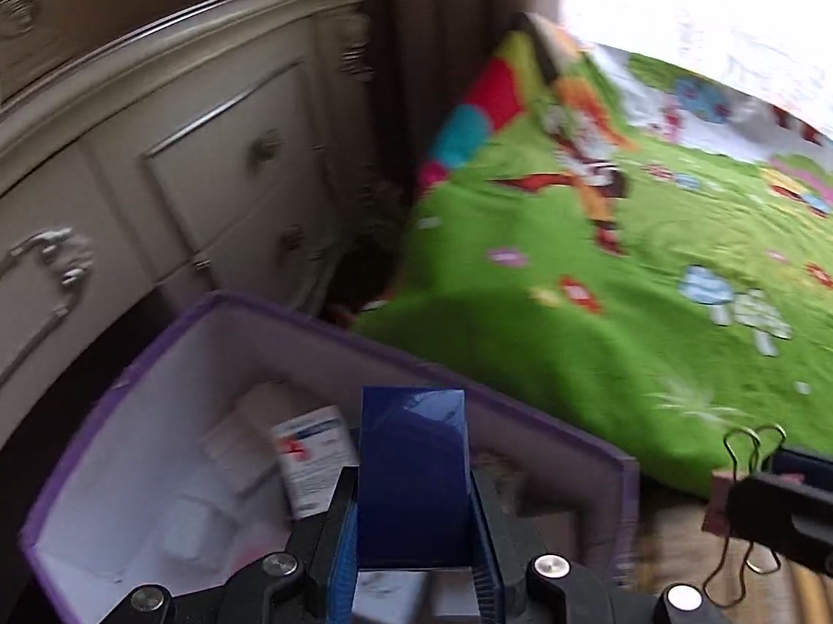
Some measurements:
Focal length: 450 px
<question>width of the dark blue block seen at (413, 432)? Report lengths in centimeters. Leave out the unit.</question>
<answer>2.7</answer>
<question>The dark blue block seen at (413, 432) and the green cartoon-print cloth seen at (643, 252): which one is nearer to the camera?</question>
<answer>dark blue block</answer>
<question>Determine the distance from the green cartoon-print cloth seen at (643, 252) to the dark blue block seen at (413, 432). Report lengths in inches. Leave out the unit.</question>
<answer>11.1</answer>
